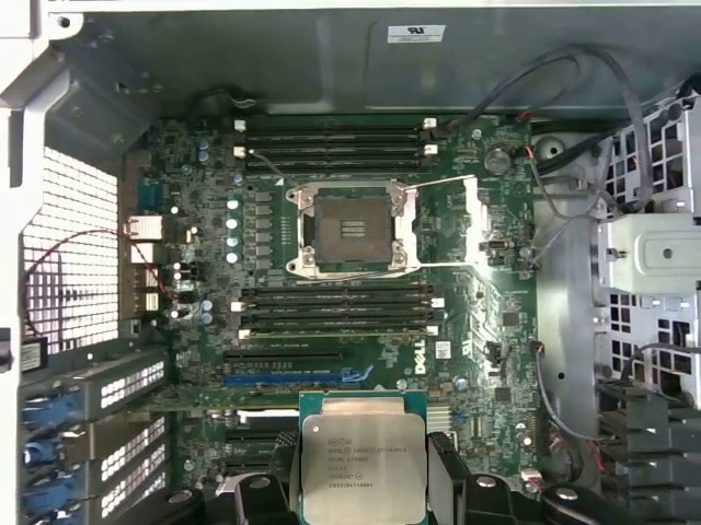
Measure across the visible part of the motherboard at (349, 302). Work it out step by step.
Real size ~ 30.2 cm
Endpoints: (137, 305), (534, 301)
Size in pixels = sqrt((534 - 137)**2 + (305 - 301)**2) = 397 px
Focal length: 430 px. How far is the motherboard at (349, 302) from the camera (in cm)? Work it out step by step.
Depth = focal length * real size / size in pixels = 430 * 30.2 / 397 = 32.7 cm
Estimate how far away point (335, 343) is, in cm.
33.4
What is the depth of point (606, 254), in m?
0.26
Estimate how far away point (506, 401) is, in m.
0.34
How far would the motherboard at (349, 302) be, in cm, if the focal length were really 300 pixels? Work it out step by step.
Depth = focal length * real size / size in pixels = 300 * 30.2 / 397 = 22.8 cm
